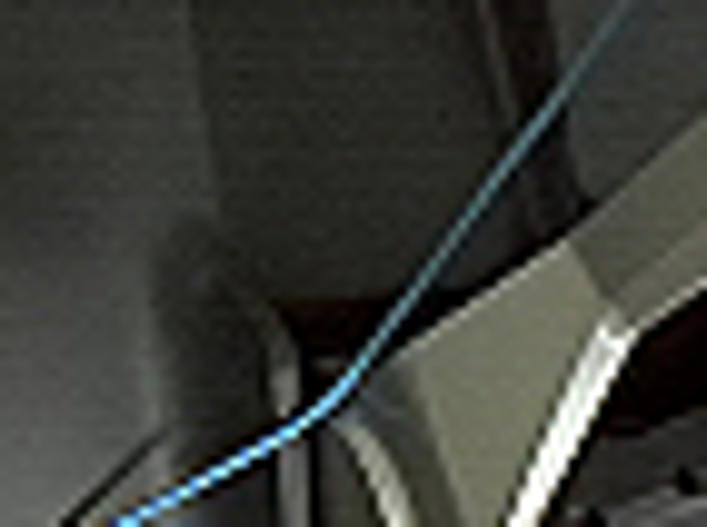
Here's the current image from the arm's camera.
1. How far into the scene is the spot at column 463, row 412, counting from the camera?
27.7 centimeters.
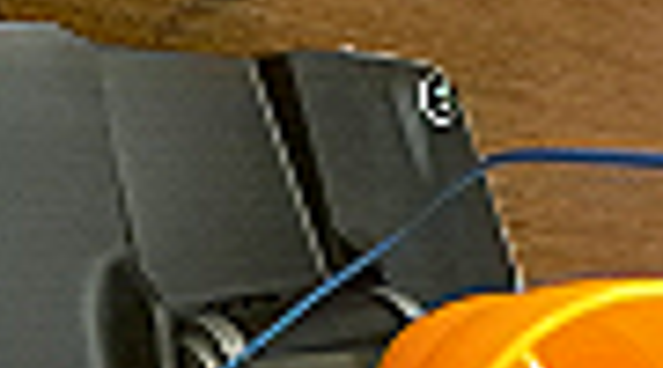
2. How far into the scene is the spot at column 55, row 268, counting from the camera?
42.6 centimeters.
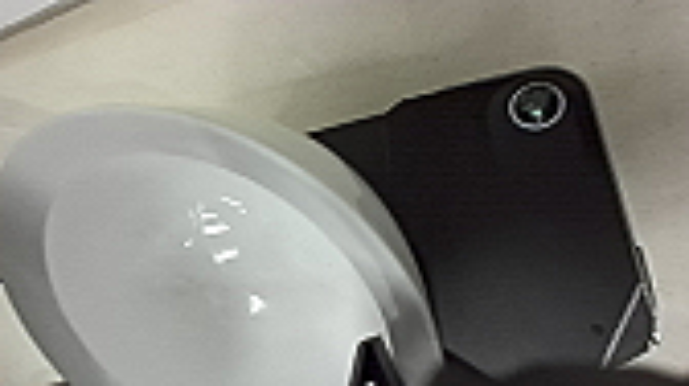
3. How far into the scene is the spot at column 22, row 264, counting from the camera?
17.9 centimeters.
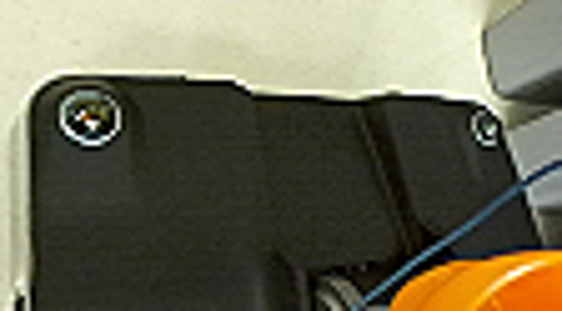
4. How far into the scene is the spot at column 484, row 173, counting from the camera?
64.2 centimeters.
